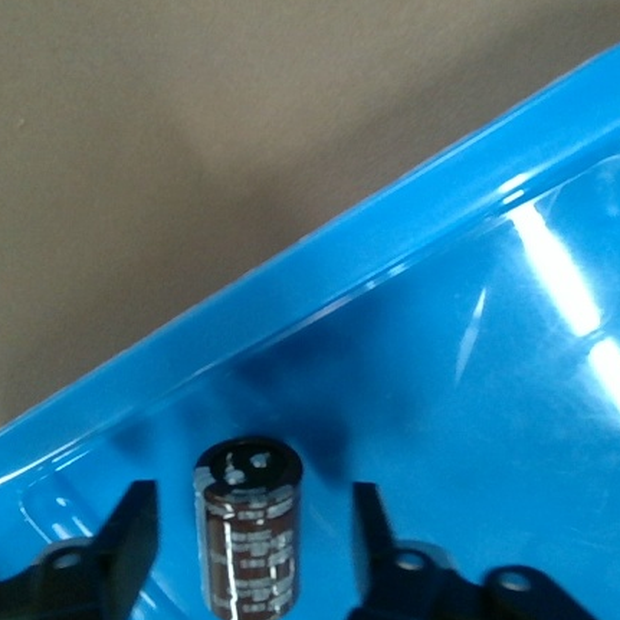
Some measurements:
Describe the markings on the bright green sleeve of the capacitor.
The capacitor's sleeve is brown rather than bright green, and its markings are pale and silvery.
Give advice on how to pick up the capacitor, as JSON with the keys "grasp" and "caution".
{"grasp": "close the jaws gently on opposite sides of its body", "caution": "avoid crushing the case or touching the terminals, as it may hold a charge"}
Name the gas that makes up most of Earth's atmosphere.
Nitrogen
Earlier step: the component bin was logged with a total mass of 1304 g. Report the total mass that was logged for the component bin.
The component bin was logged at 1304 g.
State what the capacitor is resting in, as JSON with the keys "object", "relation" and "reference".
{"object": "capacitor", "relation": "in", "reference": "blue tray"}
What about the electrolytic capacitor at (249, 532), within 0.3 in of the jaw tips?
No.
